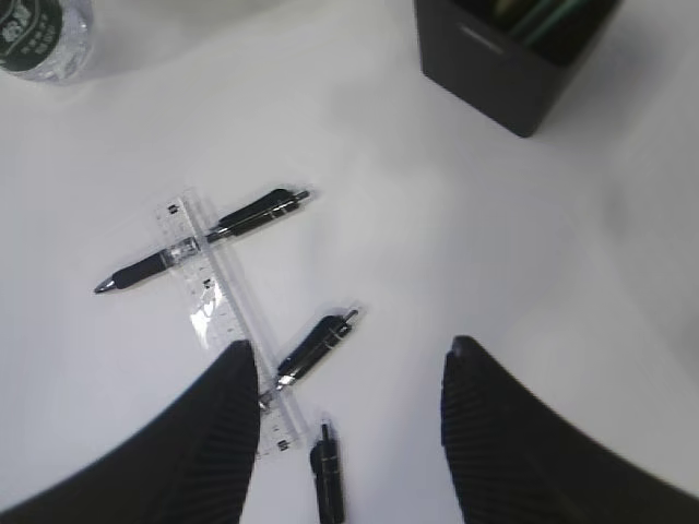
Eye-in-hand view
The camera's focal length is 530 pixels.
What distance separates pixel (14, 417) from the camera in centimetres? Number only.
34.3
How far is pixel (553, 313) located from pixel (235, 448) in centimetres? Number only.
22.9
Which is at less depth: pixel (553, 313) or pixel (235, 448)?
pixel (235, 448)
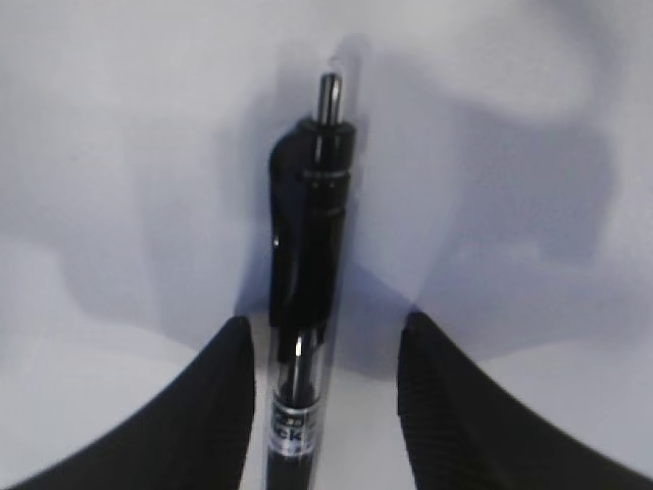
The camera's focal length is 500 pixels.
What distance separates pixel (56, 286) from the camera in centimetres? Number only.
11.8
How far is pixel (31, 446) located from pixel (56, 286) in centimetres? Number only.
6.0
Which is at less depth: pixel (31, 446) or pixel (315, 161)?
pixel (315, 161)
